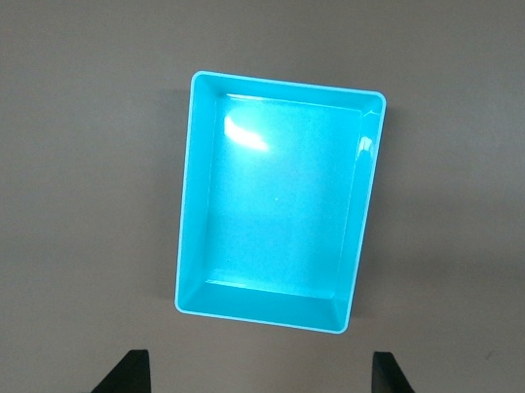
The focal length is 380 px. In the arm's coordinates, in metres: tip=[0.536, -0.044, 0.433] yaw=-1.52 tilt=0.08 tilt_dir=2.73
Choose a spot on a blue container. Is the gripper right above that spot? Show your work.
Blue container: pixel (282, 153)
Spot straight below the gripper: (288, 225)
Error right in the picture ≈ -0.006 m
Error up in the picture ≈ 0.111 m
Picture right, in the arm's axes = (cos(yaw), sin(yaw)) = (cos(-1.52), sin(-1.52)) = (0.051, -0.999)
Picture up, in the arm's axes = (-sin(yaw), cos(yaw)) = (0.999, 0.051)
Move = error right × picture right + error up × picture up = -0.006 × (0.051, -0.999) + 0.111 × (0.999, 0.051) = (0.111, 0.012) m
Goal = tip + move = (0.536, -0.044) + (0.111, 0.012) = (0.647, -0.032) m
Distance to move = √(0.111² + 0.012²) = 0.112 m
Lined up (within 0.02 m)? 0.112 ≥ 0.02, so no
